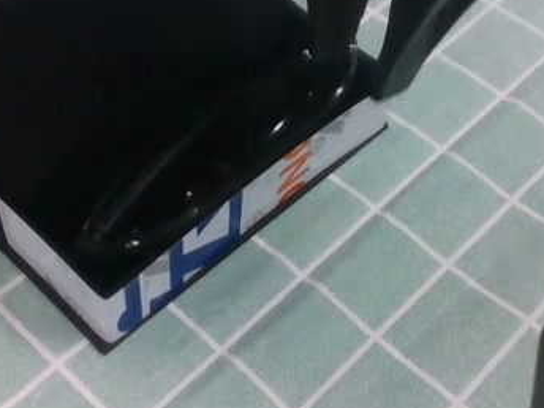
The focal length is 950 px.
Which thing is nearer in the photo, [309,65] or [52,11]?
[52,11]

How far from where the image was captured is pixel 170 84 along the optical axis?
1.204 ft

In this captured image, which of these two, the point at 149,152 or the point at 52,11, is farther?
the point at 149,152

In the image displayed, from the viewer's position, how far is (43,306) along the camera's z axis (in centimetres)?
37.1

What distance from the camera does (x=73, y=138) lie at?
34.1 cm

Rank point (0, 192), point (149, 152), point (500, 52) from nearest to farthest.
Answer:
point (0, 192) < point (149, 152) < point (500, 52)

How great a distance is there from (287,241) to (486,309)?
0.08 metres

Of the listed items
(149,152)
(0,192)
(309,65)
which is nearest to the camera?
(0,192)

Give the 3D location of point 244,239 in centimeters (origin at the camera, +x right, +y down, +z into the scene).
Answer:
(-1.1, 1.5, 39.3)

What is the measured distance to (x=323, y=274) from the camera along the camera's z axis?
15.29 inches

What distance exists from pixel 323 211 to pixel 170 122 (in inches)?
3.15

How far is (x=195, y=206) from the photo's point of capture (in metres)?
0.35

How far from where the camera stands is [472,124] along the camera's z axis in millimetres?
442

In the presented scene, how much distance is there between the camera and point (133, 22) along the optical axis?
35.2 cm

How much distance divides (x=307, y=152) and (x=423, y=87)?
9.2 centimetres

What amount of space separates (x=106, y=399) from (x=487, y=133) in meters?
0.21

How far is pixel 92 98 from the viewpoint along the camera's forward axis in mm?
344

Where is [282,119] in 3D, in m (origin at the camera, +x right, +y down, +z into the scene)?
(0.004, -0.034, 0.380)

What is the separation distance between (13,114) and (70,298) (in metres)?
0.07

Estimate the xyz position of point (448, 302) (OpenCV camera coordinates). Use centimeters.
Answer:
(7.1, 4.0, 38.5)

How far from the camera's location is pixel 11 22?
318 mm

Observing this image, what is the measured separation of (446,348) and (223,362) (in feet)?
0.28

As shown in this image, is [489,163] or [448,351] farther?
[489,163]
